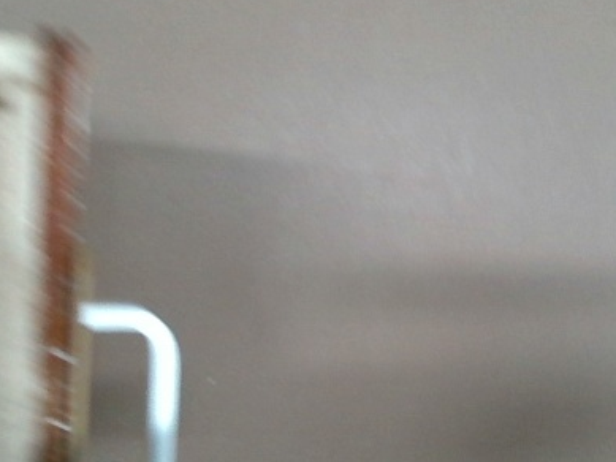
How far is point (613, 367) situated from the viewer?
0.451 m

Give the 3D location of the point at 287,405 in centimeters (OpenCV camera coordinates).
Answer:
(-1.3, 11.1, 38.3)

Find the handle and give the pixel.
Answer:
(159, 404)

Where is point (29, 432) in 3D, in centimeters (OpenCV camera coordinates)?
(-7.7, 5.6, 17.1)

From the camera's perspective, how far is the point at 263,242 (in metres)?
0.374

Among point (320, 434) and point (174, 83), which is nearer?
point (174, 83)

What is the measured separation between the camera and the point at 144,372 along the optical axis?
359 mm

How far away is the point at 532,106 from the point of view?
419 mm

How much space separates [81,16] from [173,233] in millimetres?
125

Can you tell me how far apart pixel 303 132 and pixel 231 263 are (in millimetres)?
90

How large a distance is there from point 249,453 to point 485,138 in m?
0.257

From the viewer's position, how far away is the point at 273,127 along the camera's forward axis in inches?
14.67

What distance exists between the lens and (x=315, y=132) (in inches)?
14.95

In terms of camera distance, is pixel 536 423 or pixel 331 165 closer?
pixel 331 165

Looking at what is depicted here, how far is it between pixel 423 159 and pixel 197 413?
0.214m

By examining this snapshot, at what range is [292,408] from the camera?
0.384m

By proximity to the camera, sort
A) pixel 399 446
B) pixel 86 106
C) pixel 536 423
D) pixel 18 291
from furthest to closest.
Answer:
pixel 536 423, pixel 399 446, pixel 86 106, pixel 18 291

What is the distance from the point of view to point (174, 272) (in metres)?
0.361
